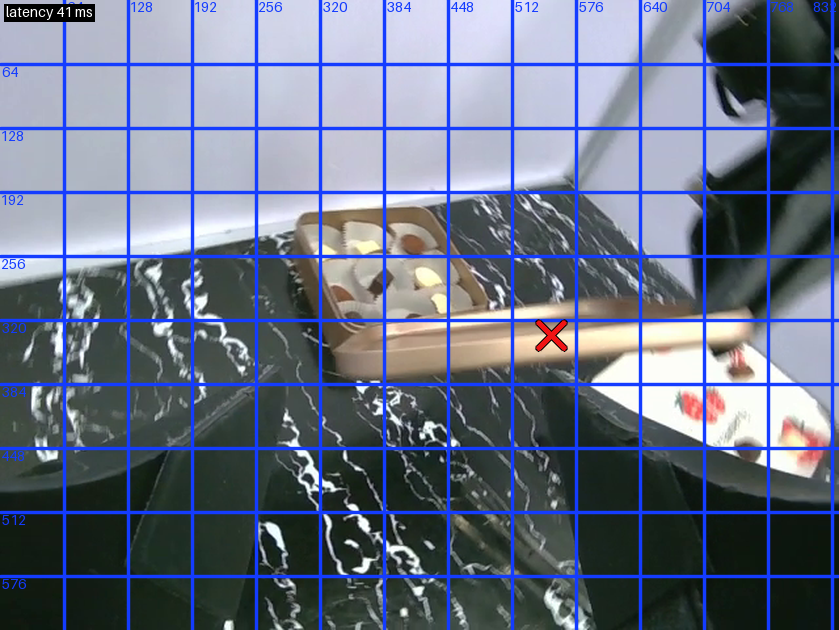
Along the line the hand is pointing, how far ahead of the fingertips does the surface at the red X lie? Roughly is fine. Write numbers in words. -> five centimetres
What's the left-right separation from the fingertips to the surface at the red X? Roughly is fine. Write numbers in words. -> right: five centimetres
